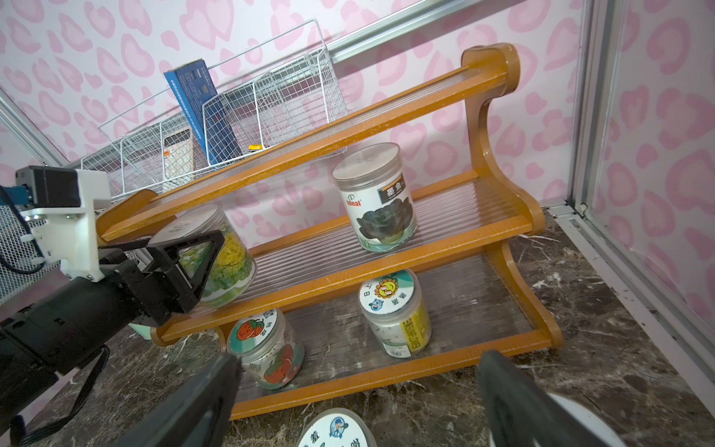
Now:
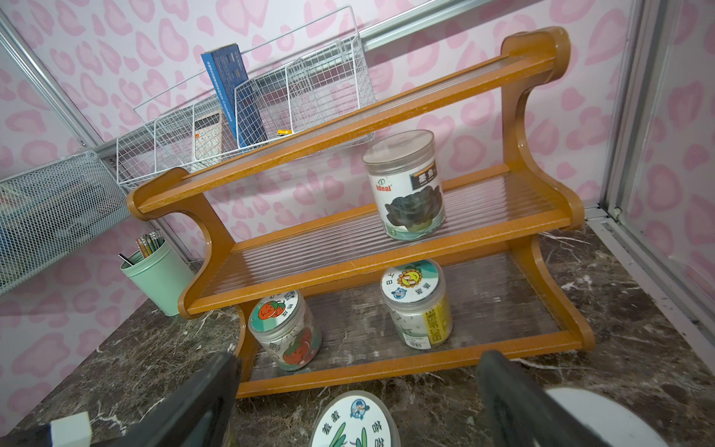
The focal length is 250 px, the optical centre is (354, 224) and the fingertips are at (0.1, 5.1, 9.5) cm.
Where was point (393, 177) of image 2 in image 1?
[362, 192]
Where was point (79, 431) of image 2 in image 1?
out of view
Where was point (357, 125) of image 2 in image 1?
[322, 143]
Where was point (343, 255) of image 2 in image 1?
[322, 269]
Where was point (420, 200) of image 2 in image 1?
[390, 213]
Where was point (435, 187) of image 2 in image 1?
[404, 199]
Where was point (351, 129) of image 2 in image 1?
[317, 147]
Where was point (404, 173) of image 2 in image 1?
[372, 188]
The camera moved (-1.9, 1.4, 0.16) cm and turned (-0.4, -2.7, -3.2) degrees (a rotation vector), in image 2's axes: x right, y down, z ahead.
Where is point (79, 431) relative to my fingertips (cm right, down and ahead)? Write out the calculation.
Match in image 1: out of view, so can't triangulate
Estimated depth ~ 19.1 cm
Right of the camera ~ -21.1 cm
Down from the camera ~ 14.8 cm
Offset = (right, down, depth) - fingertips = (-21.1, 14.8, 19.1) - (0.1, 5.1, 9.5) = (-21.2, 9.7, 9.6) cm
Is that point where the fingertips would close? no
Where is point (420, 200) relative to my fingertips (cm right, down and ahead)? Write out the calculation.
Match in image 1: (390, 213)
Lens distortion: small
Corrected for the turn = (390, 213) rotated by (0.4, 2.7, 3.2) degrees = (403, 214)
Disparity in x = 403 - 420 = -17 px
Pixels from centre = 403 - 354 = 49 px
Depth = (focal length * move right - pixels from centre * move ahead) / disparity = (250 * (-1.9) - 49 * 0.16) / (-17) = (-475 - 7.84) / (-17) = -482.84 / (-17) = 28.4 cm
Right of the camera ~ 7.4 cm
Down from the camera ~ -2.6 cm
Offset = (right, down, depth) - fingertips = (7.4, -2.6, 28.4) - (0.1, 5.1, 9.5) = (7.3, -7.7, 18.9) cm
Is that point where the fingertips would close? no
